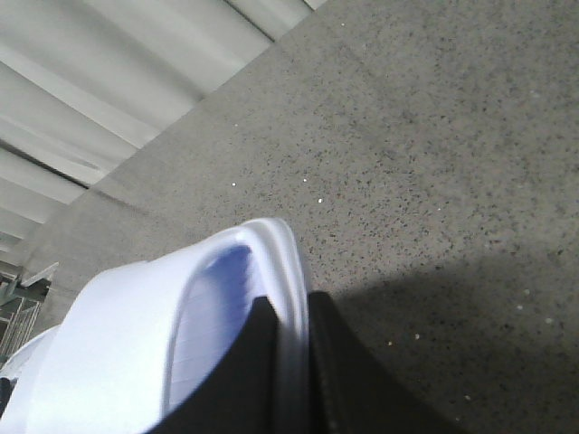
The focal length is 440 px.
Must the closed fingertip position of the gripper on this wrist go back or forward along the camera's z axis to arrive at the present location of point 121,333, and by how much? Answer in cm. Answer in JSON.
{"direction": "forward", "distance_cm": 3.1}

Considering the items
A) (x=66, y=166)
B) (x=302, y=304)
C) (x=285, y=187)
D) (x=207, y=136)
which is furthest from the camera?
(x=66, y=166)

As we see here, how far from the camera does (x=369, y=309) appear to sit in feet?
0.980

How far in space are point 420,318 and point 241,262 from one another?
0.161 metres

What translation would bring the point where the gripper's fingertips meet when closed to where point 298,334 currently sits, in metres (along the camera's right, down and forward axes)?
(0.000, -0.005, -0.023)

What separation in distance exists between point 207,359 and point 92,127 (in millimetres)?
767

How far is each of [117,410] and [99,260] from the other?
0.661 meters

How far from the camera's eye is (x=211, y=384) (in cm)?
7.6

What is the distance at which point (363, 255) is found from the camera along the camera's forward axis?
325 mm

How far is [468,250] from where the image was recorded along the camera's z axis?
0.879 feet

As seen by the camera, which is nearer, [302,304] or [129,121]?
[302,304]

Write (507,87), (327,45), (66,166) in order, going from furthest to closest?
(66,166) → (327,45) → (507,87)

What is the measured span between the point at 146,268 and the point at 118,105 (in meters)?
0.666

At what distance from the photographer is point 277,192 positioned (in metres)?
0.446

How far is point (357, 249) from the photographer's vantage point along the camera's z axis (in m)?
0.332

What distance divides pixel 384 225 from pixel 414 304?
6.8cm

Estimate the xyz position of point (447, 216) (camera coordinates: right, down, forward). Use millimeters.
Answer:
(101, 6, 289)

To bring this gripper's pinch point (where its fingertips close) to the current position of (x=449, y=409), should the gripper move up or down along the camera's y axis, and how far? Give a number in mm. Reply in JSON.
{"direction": "down", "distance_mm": 74}

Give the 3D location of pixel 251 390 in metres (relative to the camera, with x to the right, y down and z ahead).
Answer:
(-0.007, 0.030, 0.072)

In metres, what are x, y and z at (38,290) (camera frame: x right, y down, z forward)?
(-0.549, 0.180, 0.964)

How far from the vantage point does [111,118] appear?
0.788 meters

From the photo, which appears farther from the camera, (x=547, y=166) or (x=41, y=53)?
(x=41, y=53)

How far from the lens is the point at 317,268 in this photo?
35.3cm

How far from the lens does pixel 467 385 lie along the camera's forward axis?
0.233 m

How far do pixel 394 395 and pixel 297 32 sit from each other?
0.577 meters

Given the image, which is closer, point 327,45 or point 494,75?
point 494,75

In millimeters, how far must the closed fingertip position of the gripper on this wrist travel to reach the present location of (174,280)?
55
